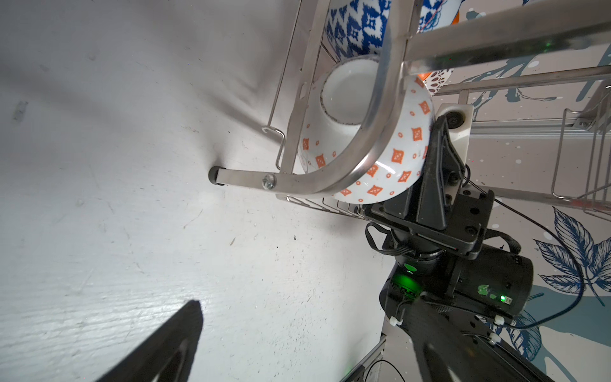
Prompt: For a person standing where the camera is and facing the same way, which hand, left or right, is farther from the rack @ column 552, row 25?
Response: left

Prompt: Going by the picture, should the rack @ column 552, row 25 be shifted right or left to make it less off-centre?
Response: left

